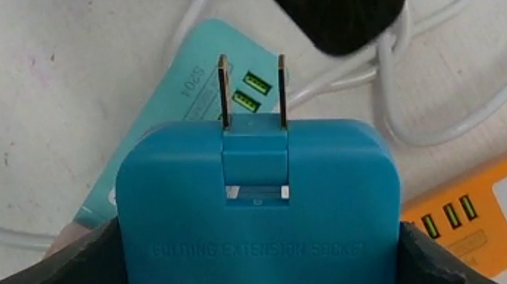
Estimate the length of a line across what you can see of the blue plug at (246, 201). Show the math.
True size ≈ 6.3 cm
Opposite edges: (117, 201), (399, 201)
Size in pixels = 399 - 117 = 282 px
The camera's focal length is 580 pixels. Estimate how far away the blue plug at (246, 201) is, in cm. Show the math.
Distance from the camera = focal length × true size / size in pixels = 580 × 6.3 / 282 = 13.0 cm
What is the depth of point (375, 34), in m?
0.080
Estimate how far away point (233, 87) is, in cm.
25.8
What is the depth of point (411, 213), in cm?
28.2
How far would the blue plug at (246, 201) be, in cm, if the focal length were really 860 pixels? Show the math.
Distance from the camera = focal length × true size / size in pixels = 860 × 6.3 / 282 = 19.2 cm
